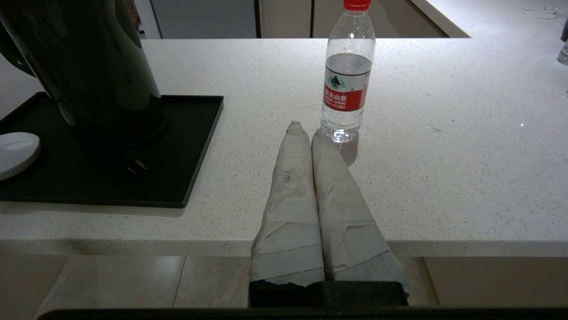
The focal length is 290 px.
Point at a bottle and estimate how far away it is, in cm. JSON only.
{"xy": [349, 54], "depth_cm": 35.9}
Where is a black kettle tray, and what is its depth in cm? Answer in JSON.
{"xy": [65, 178], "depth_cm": 39.5}
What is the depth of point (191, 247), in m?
0.342
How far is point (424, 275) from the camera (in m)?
1.068
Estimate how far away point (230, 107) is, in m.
0.520
